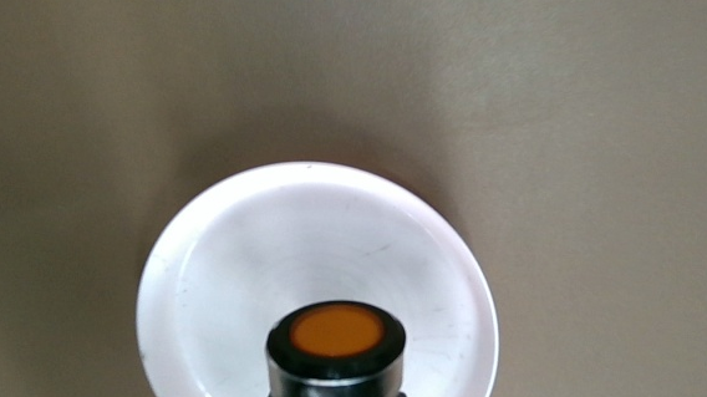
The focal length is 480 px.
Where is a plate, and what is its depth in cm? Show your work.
Location: (286, 235)
Edge pixels: (137, 308), (491, 296)
Span in the image = √((491 − 137)² + (308 − 296)²) = 354 px
Real span ≈ 18.1 cm
Depth = focal length × real span / span in the image = 480 × 18.1 / 354 = 24.5 cm
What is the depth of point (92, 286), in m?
0.268
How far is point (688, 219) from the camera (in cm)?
23.2
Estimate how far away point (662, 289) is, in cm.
24.2
